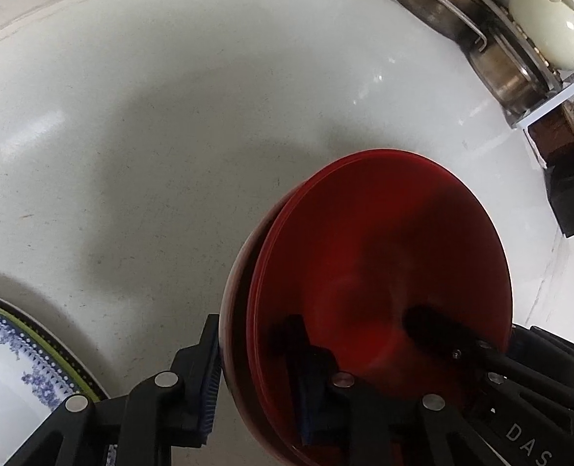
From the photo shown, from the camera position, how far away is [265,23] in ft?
0.783

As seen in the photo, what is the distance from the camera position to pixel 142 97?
0.175m

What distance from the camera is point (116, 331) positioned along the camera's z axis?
0.433 ft

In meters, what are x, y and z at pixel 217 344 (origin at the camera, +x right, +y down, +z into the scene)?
(-0.022, 0.036, 0.091)

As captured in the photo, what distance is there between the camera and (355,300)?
0.156m

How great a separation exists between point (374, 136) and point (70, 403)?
25.1 centimetres

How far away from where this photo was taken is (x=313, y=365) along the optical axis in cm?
8.5

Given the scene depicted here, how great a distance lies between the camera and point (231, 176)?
17.9 centimetres

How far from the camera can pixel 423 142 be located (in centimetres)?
25.4

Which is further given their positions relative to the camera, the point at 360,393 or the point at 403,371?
the point at 403,371

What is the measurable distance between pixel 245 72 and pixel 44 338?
22.2cm

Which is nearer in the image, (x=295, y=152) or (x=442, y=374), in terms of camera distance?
(x=442, y=374)

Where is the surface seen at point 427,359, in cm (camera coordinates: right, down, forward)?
(7.5, 6.4, 13.6)

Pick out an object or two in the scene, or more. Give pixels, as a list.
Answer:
- white dish rack [546,106]

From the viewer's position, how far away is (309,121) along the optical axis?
0.697ft

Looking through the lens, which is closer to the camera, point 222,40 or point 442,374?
point 442,374

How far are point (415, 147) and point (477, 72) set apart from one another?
318 mm

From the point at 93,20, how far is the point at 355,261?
0.299m
